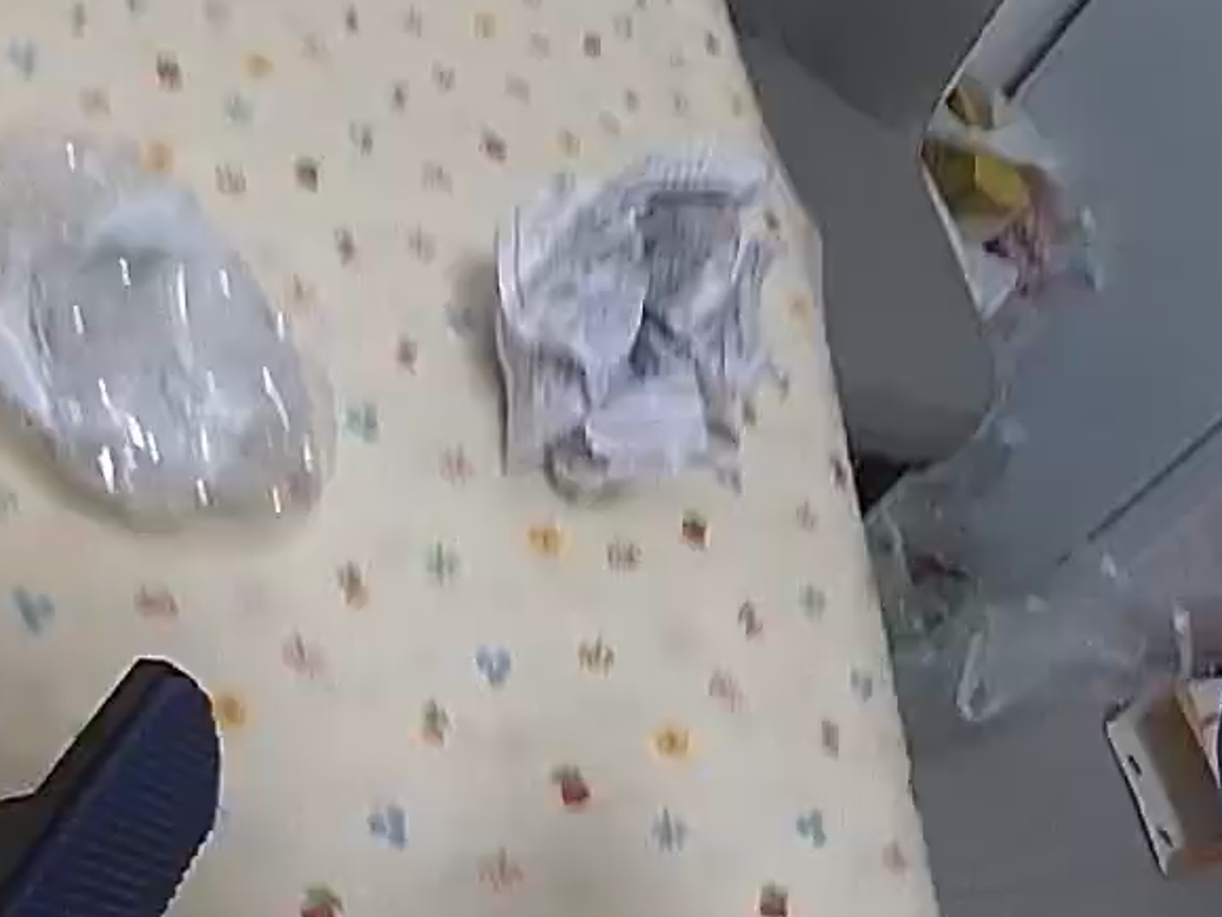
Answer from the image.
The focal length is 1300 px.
Operator: Would the white tissue at (635, 277) go between two walls 10 cm apart? Write 1 for yes and 0 for no.
Robot: 1
Operator: Depth to the white tissue at (635, 277), please.
Robot: ~26.8 cm
